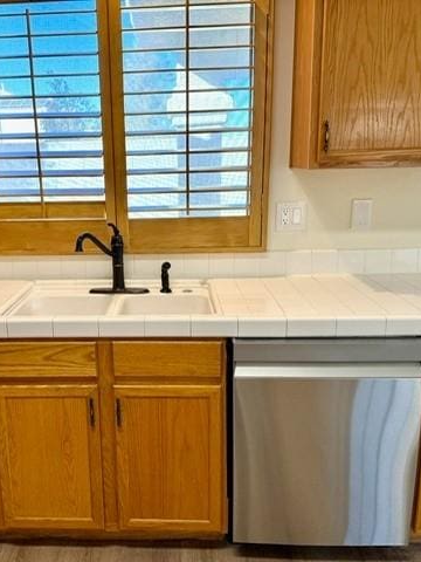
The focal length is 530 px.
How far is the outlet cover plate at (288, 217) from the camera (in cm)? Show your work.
Endpoints: (275, 215), (306, 215)
True size ≈ 12.8 cm
Size in the image = 306 - 275 = 31 px
Depth = focal length · true size / size in the image = 530 · 12.8 / 31 = 218.8 cm
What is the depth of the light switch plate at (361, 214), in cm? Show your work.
Endpoints: (361, 198), (361, 230)
True size ≈ 12.8 cm
Size in the image = 230 - 198 = 32 px
Depth = focal length · true size / size in the image = 530 · 12.8 / 32 = 212.0 cm
